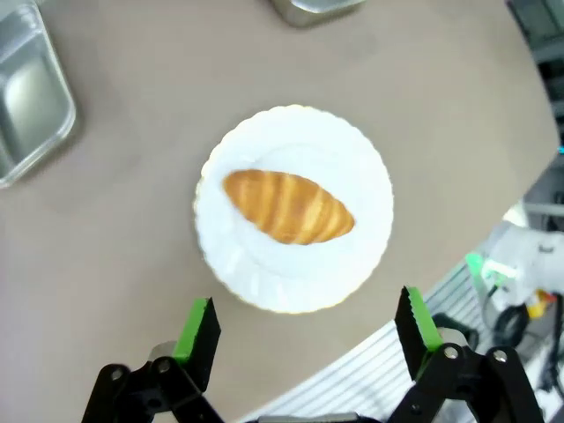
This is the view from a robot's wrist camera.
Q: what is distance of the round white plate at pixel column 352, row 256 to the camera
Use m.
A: 0.362 metres.
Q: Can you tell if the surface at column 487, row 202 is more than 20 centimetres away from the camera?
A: Yes.
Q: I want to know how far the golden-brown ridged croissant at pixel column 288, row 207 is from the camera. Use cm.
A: 30.6 centimetres.
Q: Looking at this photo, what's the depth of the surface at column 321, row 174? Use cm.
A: 34.6 centimetres.
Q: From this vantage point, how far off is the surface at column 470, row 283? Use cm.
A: 61.1 centimetres.
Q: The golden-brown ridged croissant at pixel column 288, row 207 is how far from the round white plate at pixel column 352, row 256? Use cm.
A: 10.9 centimetres.
